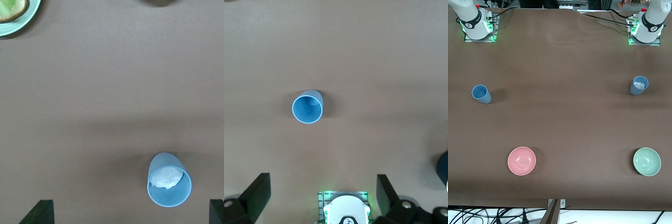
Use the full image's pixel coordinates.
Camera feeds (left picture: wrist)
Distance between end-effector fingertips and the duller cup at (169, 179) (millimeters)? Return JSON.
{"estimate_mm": 377}

